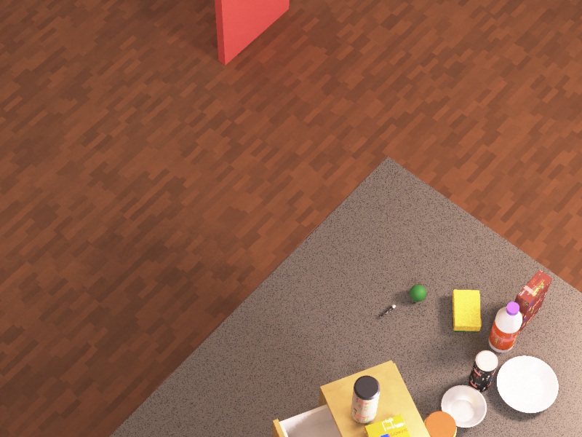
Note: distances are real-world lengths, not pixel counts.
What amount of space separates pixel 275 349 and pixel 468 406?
0.49m

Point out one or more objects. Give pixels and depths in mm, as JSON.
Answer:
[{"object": "bowl", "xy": [464, 406], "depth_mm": 3014}, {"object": "plate", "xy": [527, 384], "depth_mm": 3044}]

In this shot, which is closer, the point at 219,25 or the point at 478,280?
the point at 478,280

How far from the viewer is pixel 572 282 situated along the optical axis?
3928mm

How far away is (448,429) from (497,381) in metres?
0.26

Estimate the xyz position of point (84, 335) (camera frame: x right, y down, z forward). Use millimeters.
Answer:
(-630, 356, 3820)

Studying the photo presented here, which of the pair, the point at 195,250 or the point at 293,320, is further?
the point at 195,250

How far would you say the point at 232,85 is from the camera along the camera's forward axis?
14.131ft

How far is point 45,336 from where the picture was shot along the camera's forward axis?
3.82 metres

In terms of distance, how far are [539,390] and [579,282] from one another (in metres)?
0.97

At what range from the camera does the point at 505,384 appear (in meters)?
3.04

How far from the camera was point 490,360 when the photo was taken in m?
2.93

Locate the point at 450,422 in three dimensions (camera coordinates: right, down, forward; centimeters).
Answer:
(36.2, 46.2, 283.6)

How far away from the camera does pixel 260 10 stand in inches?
169.65

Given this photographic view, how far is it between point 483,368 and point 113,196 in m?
1.60

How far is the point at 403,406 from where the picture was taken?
2619 millimetres

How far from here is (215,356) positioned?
3.08 metres

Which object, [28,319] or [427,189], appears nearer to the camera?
[427,189]
